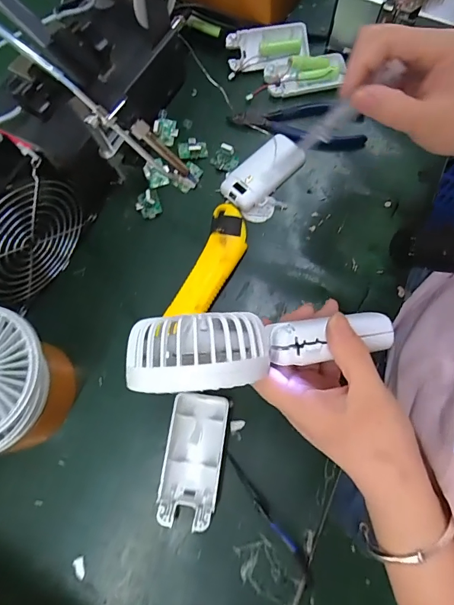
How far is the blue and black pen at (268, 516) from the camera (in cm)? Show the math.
Edge pixels: (228, 451), (311, 577)
Real span parallel to the image plane ≈ 11.8 cm
Span in pixels = √((311 - 228)² + (577 - 451)²) = 151 px
Focal length ≈ 400 px
Depth = focal length · real span / span in pixels = 400 · 11.8 / 151 = 31.3 cm
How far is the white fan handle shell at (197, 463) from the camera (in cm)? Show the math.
Edge pixels: (214, 395), (193, 532)
Real span parallel to the image plane ≈ 11.2 cm
Span in pixels = √((214 - 193)² + (532 - 395)²) = 139 px
Depth = focal length · real span / span in pixels = 400 · 11.2 / 139 = 32.2 cm
